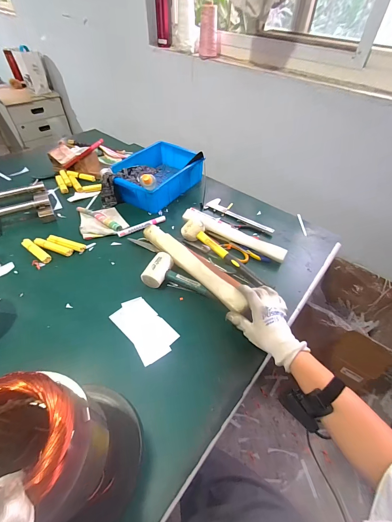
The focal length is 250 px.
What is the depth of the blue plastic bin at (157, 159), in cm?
83.3
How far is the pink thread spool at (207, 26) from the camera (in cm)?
105.1
